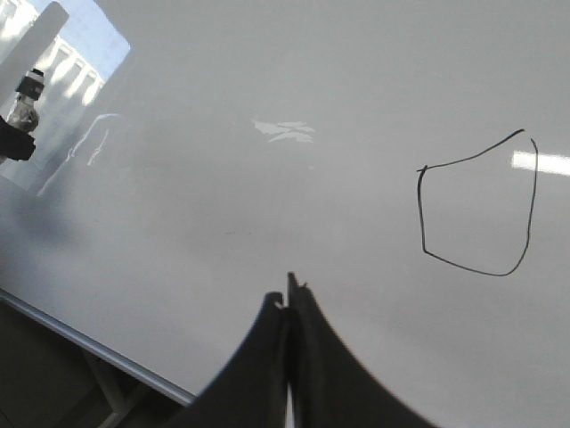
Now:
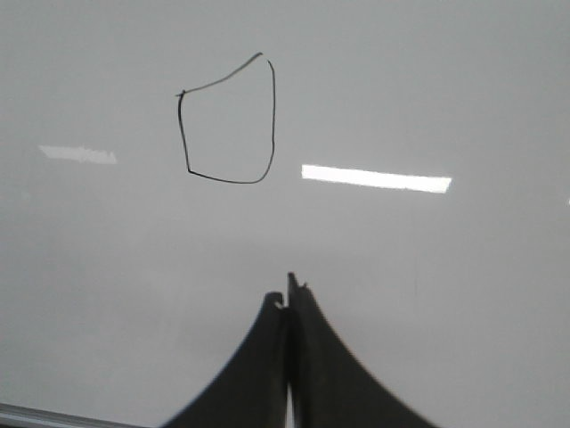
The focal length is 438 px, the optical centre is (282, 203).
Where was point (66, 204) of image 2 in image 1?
[303, 263]
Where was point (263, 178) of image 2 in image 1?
[511, 273]
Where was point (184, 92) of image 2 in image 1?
[426, 167]
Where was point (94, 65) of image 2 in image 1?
[338, 134]
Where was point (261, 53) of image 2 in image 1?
[523, 130]
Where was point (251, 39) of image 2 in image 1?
[512, 113]
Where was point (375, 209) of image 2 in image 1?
out of view
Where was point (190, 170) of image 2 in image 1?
[425, 250]
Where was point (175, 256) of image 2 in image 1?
[402, 335]
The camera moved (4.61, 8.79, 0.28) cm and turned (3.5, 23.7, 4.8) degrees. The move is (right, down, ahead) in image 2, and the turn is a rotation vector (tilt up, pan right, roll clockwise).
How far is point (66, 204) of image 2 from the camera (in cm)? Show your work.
Match in image 1: (303, 263)
Lens distortion: small
Corrected for the turn = (303, 263) rotated by (-3.5, -23.7, -4.8) degrees = (120, 302)
Shift in y = 302 − 204 = 98 px
Pixels from centre = 302 − 203 = 99 px
Depth = (focal length × move down − pixels from centre × move ahead) / shift = (438 × 8.79 − 99 × 0.28) / 98 = (3850.02 − 27.72) / 98 = 3822.3 / 98 = 39.0 cm
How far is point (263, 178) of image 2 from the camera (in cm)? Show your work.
Match in image 1: (511, 273)
Lens distortion: small
Corrected for the turn = (511, 273) rotated by (-3.5, -23.7, -4.8) degrees = (319, 281)
Shift in y = 281 − 178 = 103 px
Pixels from centre = 281 − 203 = 78 px
Depth = (focal length × move down − pixels from centre × move ahead) / shift = (438 × 8.79 − 78 × 0.28) / 103 = (3850.02 − 21.84) / 103 = 3828.18 / 103 = 37.2 cm
